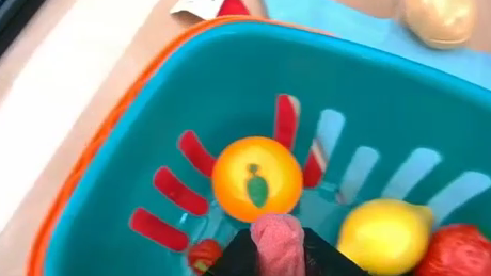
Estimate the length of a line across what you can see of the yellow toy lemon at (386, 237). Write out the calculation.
True size ~ 4.6 cm
Edge pixels: (340, 227), (427, 247)
Size in the image = sqrt((427 - 340)**2 + (247 - 227)**2) = 89 px
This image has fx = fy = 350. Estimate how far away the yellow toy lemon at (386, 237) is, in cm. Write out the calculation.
Distance = focal length * true size / size in the image = 350 * 4.6 / 89 = 18.1 cm
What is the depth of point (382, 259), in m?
0.183
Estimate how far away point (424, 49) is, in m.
0.264
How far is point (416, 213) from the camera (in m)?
0.191
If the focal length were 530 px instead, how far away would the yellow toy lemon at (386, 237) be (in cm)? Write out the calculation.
Distance = focal length * true size / size in the image = 530 * 4.6 / 89 = 27.4 cm
